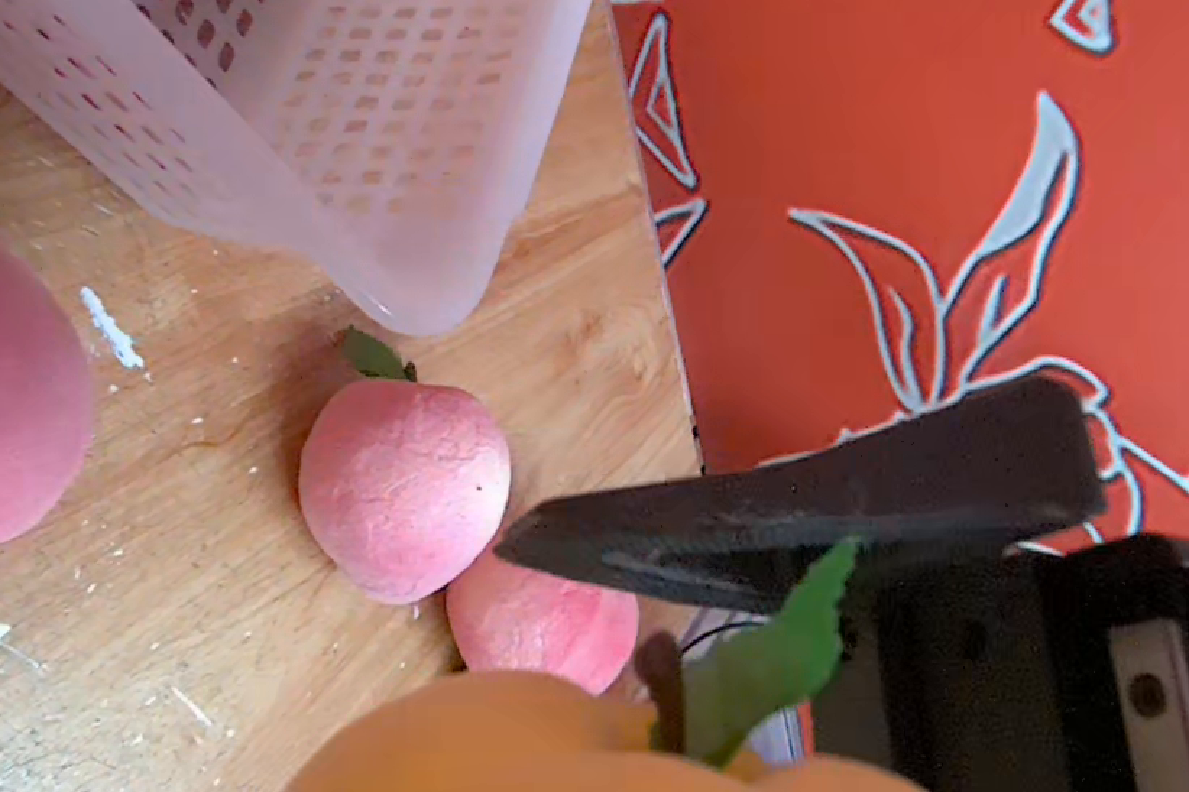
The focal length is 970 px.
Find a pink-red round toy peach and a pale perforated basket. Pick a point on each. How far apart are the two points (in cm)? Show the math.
Pink-red round toy peach: at (410, 453), depth ≈ 32.6 cm
Pale perforated basket: at (323, 116), depth ≈ 32.6 cm
Difference in the image plane ≈ 11.0 cm
Depth difference = 32.6 − 32.6 = 0.0 cm
Straight-line distance = √(difference in the image plane² + depth difference²) = √(11.0² + 0.0²) = 11.0 cm
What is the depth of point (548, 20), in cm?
32.8
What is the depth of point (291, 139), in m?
0.32
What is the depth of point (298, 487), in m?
0.36
